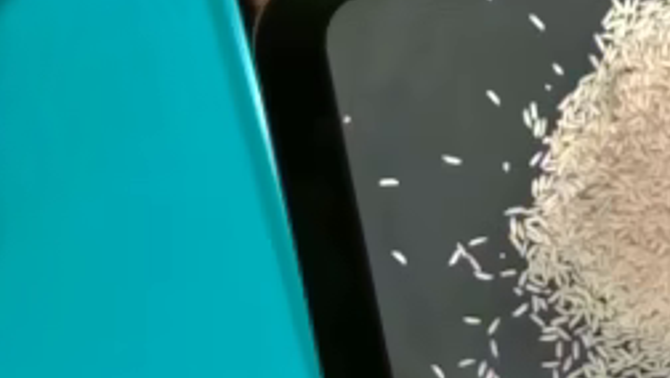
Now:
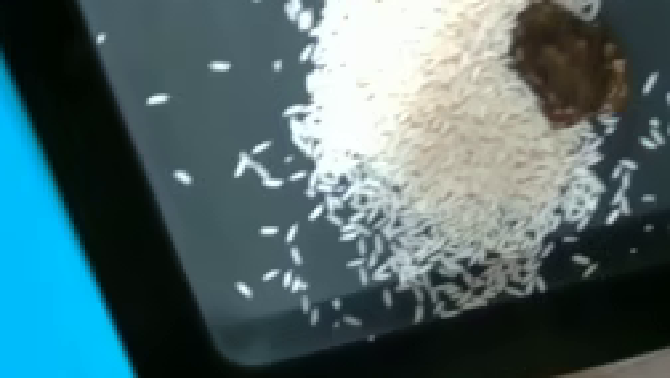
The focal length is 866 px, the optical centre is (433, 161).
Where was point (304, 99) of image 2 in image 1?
[527, 202]
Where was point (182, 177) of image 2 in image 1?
[398, 257]
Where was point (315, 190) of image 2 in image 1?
[523, 289]
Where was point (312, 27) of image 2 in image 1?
[545, 136]
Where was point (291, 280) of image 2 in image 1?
[484, 371]
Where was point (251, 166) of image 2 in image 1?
[465, 257]
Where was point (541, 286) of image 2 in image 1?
out of view
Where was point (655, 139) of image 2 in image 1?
out of view
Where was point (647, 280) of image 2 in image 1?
out of view
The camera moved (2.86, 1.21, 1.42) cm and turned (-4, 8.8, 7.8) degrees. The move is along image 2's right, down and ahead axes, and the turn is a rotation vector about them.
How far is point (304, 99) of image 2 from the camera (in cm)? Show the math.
In image 1: (527, 202)
Lens distortion: small
Without the rotation = (527, 202) rotated by (4, -8.8, -7.8) degrees = (394, 137)
Parallax in x = 394 − 304 = 90 px
Pixels from centre = 394 − 433 = -39 px
Depth = (focal length × move right − pixels from centre × move ahead) / parallax = (866 × 2.86 − (-39) × 1.42) / 90 = (2476.76 − (-55.38)) / 90 = 2532.14 / 90 = 28.1 cm
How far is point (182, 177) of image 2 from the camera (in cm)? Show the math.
In image 1: (398, 257)
Lens distortion: small
Without the rotation = (398, 257) rotated by (4, -8.8, -7.8) degrees = (273, 210)
Parallax in x = 273 − 182 = 91 px
Pixels from centre = 273 − 433 = -160 px
Depth = (focal length × move right − pixels from centre × move ahead) / parallax = (866 × 2.86 − (-160) × 1.42) / 91 = (2476.76 − (-227.2)) / 91 = 2703.96 / 91 = 29.7 cm
